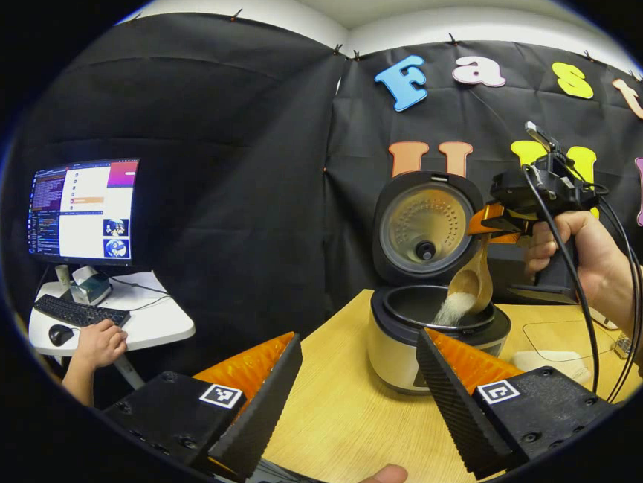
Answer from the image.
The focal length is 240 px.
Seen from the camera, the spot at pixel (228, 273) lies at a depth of 799 millimeters.
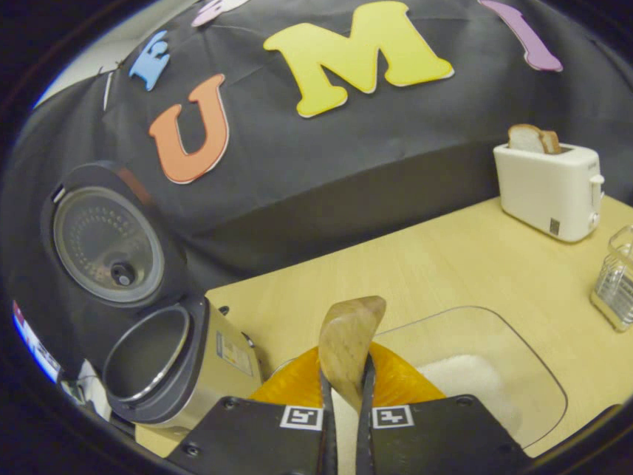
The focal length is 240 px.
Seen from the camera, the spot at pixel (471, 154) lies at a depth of 435 millimeters.
